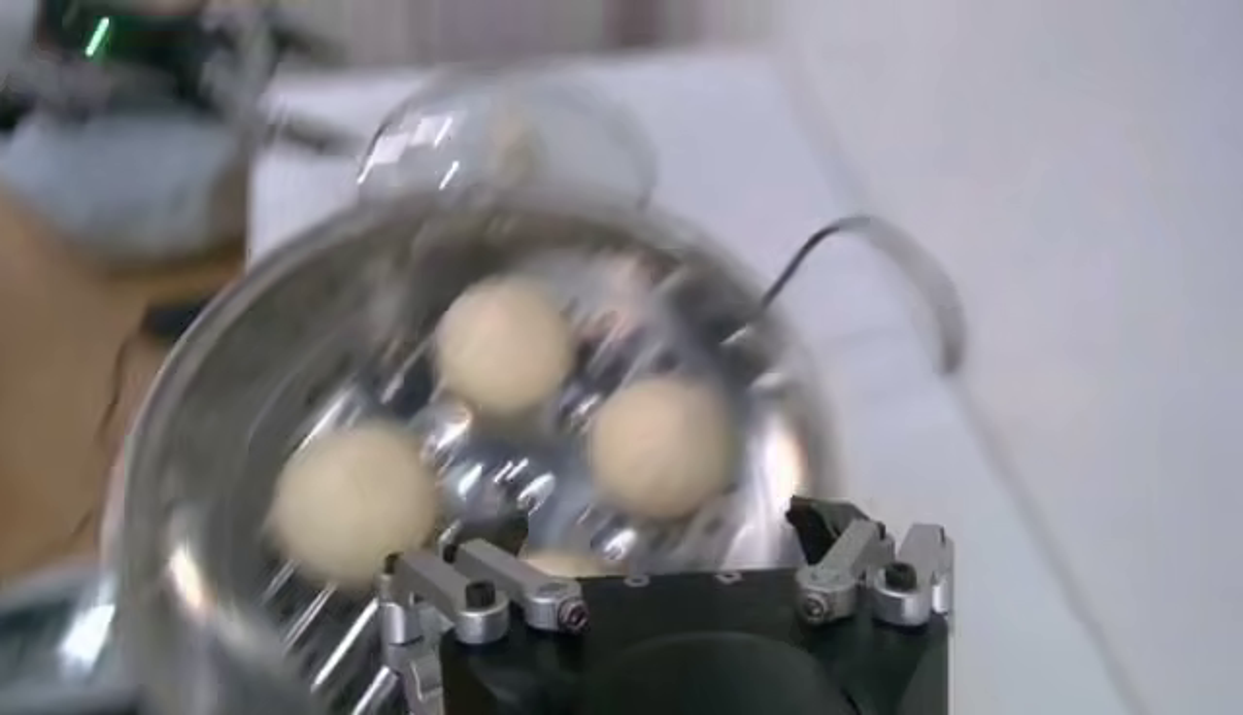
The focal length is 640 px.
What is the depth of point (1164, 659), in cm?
44.4
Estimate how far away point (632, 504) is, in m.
0.311
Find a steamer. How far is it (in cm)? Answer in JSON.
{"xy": [197, 389], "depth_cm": 29.0}
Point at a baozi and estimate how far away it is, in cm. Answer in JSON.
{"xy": [661, 445], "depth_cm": 30.3}
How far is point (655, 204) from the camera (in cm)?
62.1
